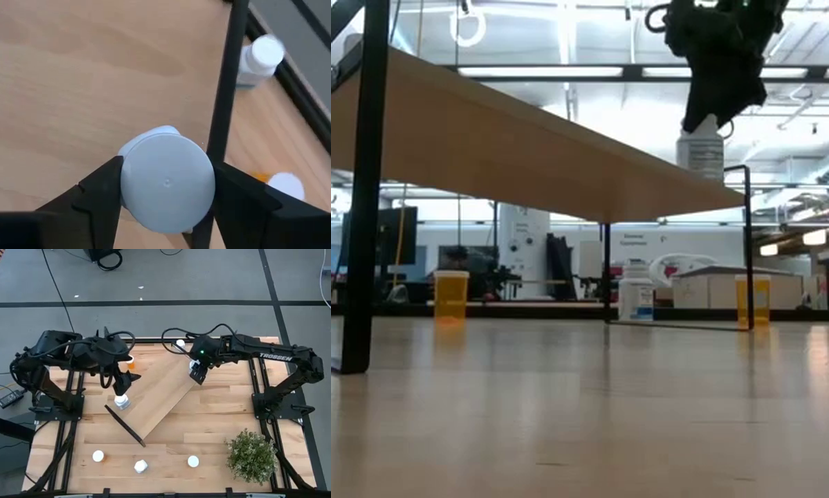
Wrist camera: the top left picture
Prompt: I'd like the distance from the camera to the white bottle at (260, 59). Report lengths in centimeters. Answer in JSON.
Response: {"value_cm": 27.4}

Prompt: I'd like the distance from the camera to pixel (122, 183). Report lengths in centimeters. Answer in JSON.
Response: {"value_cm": 8.9}

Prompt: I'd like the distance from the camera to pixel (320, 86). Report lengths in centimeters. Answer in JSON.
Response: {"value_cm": 131.4}

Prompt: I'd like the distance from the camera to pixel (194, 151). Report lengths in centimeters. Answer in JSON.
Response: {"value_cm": 9.2}

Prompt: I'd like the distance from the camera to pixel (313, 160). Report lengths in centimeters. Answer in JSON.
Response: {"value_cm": 34.6}

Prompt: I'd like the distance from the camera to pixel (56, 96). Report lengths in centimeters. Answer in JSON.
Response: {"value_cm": 17.2}

